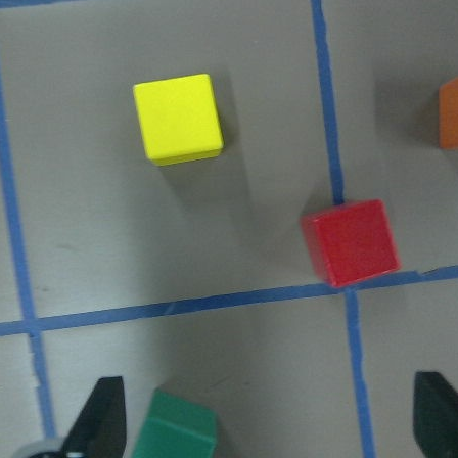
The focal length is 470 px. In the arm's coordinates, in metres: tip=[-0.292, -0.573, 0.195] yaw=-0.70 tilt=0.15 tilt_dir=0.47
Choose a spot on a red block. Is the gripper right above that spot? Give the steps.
Red block: at (350, 240)
Going straight down, the gripper lands at: (232, 298)
Gap right in the image ≈ 0.075 m
Gap up in the image ≈ 0.043 m
Image right, in the arm's axes = (cos(yaw), sin(yaw)) = (cos(-0.70), sin(-0.70)) = (0.765, -0.644)
Image up, in the arm's axes = (-sin(yaw), cos(yaw)) = (0.644, 0.765)
Move = gap right · image right + gap up · image up = 0.075 · (0.765, -0.644) + 0.043 · (0.644, 0.765) = (0.085, -0.015) m
New position = tip + move = (-0.292, -0.573) + (0.085, -0.015) = (-0.207, -0.588) m
Distance to move = √(0.085² + (-0.015)²) = 0.086 m
Lined up (within 0.02 m)? 0.086 ≥ 0.02, so no
